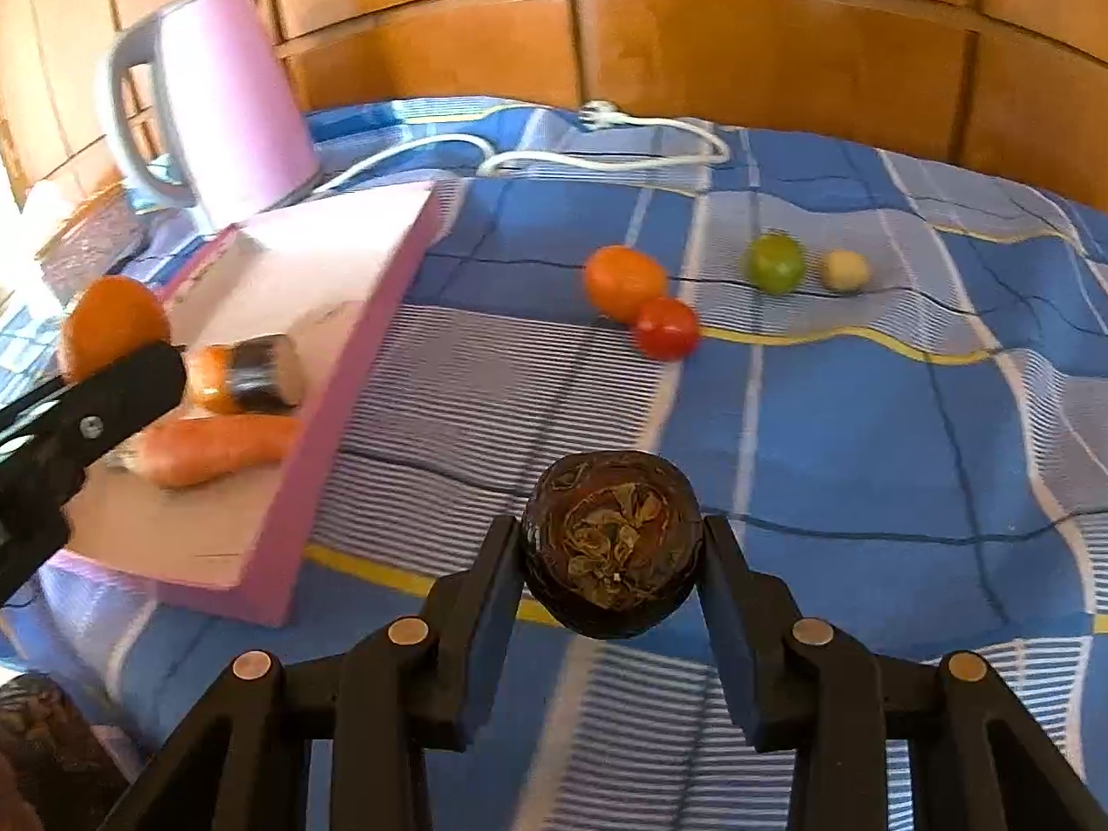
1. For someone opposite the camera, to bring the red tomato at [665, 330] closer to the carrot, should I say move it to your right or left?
right
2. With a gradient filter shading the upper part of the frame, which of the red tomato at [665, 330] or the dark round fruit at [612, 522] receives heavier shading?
the red tomato
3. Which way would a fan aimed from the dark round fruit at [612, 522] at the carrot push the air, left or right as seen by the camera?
left
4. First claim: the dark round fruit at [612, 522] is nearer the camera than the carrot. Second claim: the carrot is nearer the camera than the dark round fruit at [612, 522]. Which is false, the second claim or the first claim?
the second claim
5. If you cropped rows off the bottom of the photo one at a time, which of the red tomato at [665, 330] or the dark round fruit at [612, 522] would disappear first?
the dark round fruit
